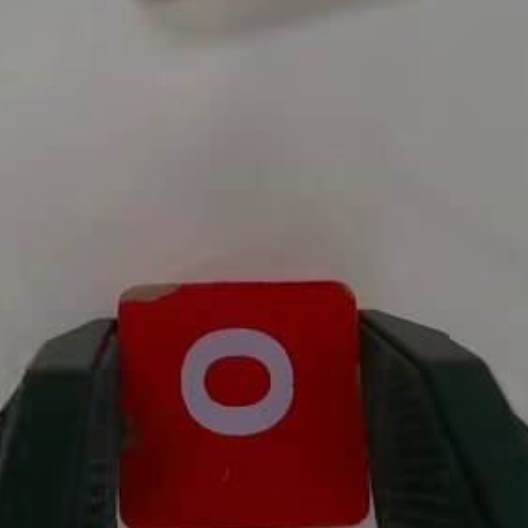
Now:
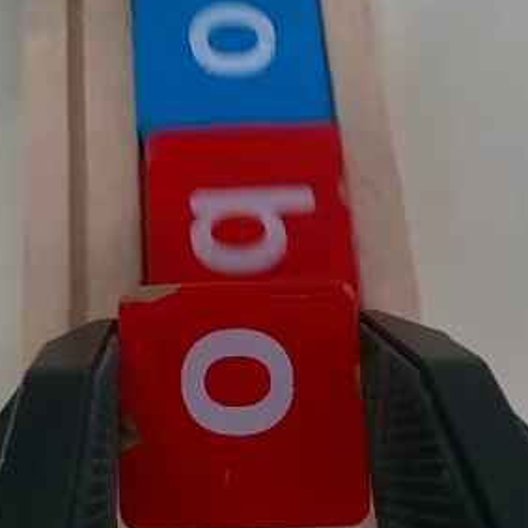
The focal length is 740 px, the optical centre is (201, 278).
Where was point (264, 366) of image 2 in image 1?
moved
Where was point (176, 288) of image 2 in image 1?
moved
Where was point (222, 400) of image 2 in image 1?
moved
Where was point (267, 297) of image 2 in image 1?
moved
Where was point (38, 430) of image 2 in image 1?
on the gripper
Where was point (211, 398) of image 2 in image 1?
moved
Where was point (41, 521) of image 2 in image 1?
on the gripper
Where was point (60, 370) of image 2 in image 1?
on the gripper
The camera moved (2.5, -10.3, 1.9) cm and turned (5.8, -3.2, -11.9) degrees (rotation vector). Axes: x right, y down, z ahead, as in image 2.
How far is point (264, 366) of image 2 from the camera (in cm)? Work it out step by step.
Same point in image 1: it moved, so can't triangulate
Depth ≈ 9.2 cm
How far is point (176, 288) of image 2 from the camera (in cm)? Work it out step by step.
Same point in image 1: it moved, so can't triangulate
Depth ≈ 9.5 cm
